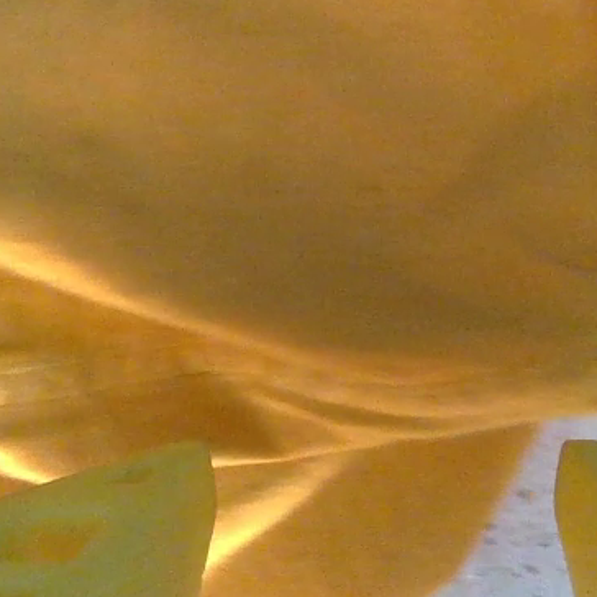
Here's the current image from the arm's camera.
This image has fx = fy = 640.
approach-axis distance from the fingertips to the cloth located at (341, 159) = 34 millimetres
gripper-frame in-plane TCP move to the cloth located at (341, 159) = left: 7 millimetres, up: 36 millimetres
